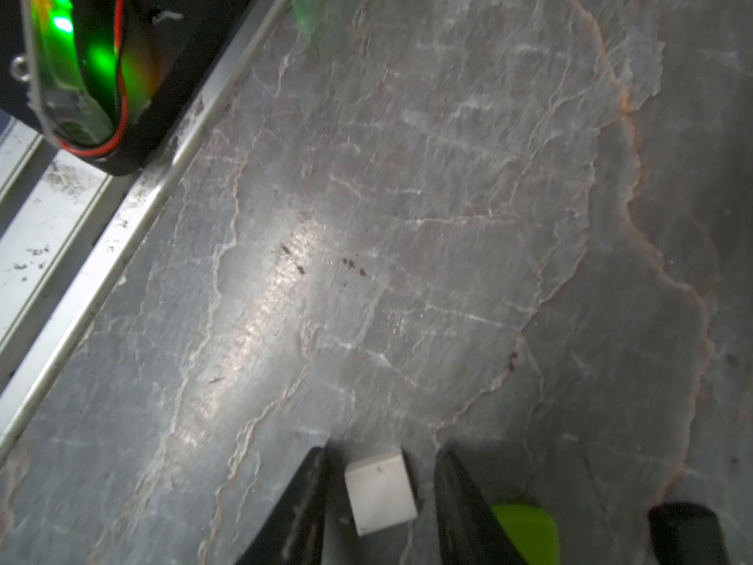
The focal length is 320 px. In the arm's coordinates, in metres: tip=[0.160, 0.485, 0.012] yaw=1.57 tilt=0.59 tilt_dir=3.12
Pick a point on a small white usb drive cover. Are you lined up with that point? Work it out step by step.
Small white usb drive cover: pixel (379, 489)
Going straight down, the gripper lands at: (386, 463)
Gap right in the picture ≈ -0.002 m
Gap up in the picture ≈ -0.006 m
Picture right, in the arm's axes = (cos(yaw), sin(yaw)) = (cos(1.57), sin(1.57)) = (0.001, 1.000)
Picture up, in the arm's axes = (-sin(yaw), cos(yaw)) = (-1.000, 0.001)
Move = gap right × picture right + gap up × picture up = -0.002 × (0.001, 1.000) + (-0.006) × (-1.000, 0.001) = (0.006, -0.002) m
Target = tip + move = (0.160, 0.485) + (0.006, -0.002) = (0.166, 0.483) m
Length of the move = √(0.006² + (-0.002)²) = 0.006 m
Lined up (within 0.02 m)? 0.006 < 0.02, so yes
